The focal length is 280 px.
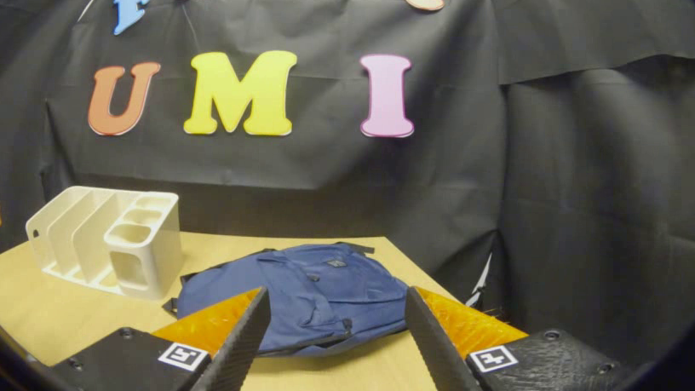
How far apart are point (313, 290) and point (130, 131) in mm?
856

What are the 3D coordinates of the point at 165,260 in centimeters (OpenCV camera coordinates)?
(-36.6, 15.9, 45.0)

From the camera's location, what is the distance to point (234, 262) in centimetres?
46.2

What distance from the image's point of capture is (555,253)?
566 millimetres

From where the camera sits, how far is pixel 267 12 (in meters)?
0.706

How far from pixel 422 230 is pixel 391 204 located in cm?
15.3

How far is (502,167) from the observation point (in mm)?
795

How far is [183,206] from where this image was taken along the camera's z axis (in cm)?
77.7

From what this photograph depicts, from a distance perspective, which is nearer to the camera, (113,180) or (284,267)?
(284,267)

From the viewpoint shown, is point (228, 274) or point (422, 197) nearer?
point (228, 274)

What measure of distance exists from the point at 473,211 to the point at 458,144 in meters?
0.263

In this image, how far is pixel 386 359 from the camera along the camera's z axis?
0.333 metres

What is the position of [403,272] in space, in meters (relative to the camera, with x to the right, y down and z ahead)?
(0.145, 0.228, 0.676)

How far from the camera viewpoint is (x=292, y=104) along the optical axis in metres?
0.781

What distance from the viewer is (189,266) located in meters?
0.575

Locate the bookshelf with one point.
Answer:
[106,243]

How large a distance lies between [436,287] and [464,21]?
0.977m
